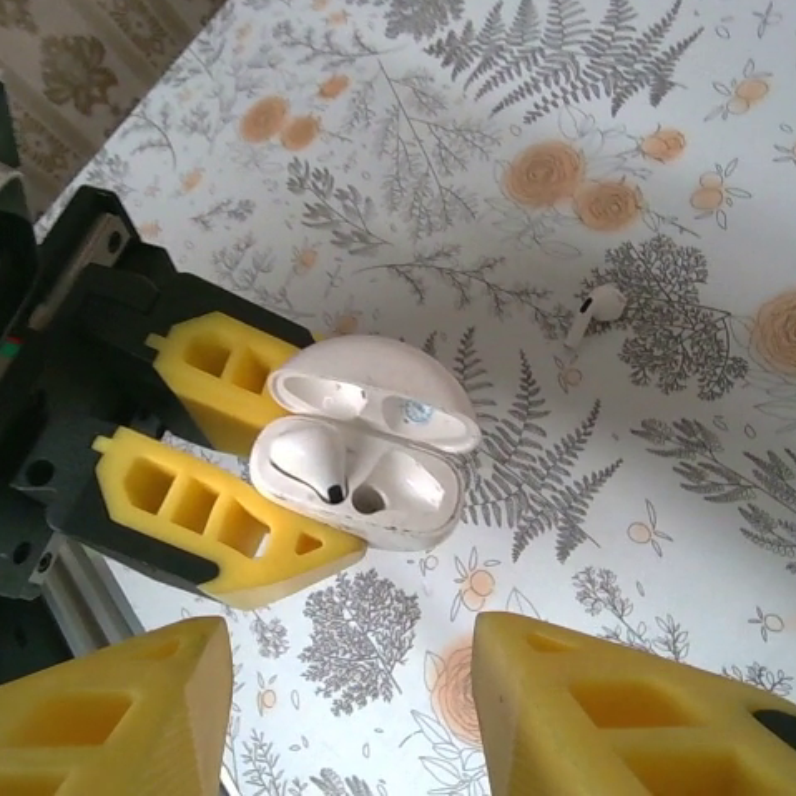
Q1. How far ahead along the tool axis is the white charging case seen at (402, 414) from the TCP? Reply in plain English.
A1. Roughly 5.9cm ahead of the tips.

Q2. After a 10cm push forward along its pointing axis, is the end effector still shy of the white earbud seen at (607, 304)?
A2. Yes

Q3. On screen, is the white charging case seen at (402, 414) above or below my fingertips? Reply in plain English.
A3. In the 2D image, the white charging case seen at (402, 414) is above the fingertips.

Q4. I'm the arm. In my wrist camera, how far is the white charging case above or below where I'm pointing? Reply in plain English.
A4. 0.7cm up relative to the gripper axis.

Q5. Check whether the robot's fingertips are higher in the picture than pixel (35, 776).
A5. Yes.

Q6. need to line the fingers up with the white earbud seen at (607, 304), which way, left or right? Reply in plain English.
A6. Right.

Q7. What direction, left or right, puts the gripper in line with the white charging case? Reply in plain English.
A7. Right!

